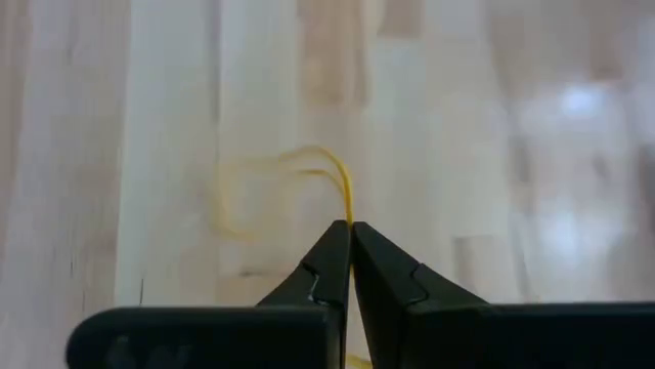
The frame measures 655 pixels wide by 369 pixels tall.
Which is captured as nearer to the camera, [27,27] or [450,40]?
[27,27]

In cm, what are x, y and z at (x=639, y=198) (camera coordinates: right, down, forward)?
(22.3, 1.1, 23.5)

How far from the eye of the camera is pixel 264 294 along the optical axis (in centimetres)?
16.3

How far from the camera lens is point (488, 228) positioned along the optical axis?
20.1cm

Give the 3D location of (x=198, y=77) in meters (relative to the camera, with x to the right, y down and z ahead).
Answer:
(-0.068, -0.056, 0.176)

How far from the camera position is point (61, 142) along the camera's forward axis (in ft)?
0.508

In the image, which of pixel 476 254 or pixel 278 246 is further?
pixel 476 254

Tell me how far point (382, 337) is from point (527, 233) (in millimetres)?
175

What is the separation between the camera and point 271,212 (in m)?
0.172

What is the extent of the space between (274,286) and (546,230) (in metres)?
0.173

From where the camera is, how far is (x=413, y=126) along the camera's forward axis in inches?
7.96

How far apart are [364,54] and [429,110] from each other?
0.172 feet

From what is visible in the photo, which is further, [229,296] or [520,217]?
[520,217]

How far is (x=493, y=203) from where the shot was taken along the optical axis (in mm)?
205

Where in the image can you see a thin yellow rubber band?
[343,190]

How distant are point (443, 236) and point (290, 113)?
0.112 meters

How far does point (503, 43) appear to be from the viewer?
23.3 centimetres

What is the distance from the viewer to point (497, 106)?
22.1 centimetres
